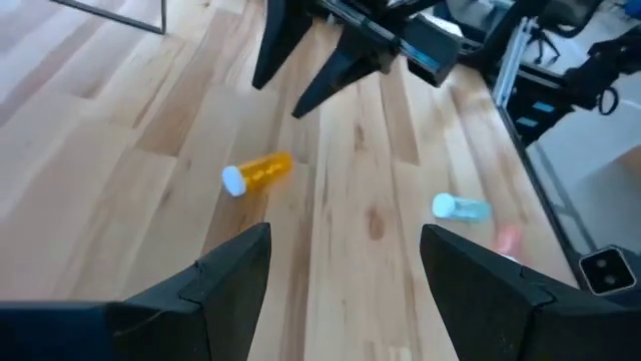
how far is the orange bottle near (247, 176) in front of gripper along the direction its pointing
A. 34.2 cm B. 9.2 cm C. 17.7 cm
C
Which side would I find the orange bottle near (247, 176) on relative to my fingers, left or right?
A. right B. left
B
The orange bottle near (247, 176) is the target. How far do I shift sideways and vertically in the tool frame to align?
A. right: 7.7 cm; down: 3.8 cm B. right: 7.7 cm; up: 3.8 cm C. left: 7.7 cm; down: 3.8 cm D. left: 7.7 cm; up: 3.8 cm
C
